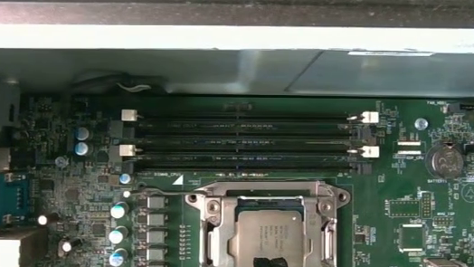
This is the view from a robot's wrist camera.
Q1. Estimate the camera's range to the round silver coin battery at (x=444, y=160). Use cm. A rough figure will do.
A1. It's roughly 22 centimetres from the lens.

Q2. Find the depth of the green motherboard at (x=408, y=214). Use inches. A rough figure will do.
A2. Around 9 inches.

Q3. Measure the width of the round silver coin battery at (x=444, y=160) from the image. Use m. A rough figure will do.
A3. My estimate is 0.02 metres.

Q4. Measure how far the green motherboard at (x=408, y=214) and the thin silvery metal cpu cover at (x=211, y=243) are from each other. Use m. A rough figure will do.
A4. Around 0.13 metres.

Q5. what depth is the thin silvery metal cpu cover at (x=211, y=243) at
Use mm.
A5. It's about 218 millimetres away.

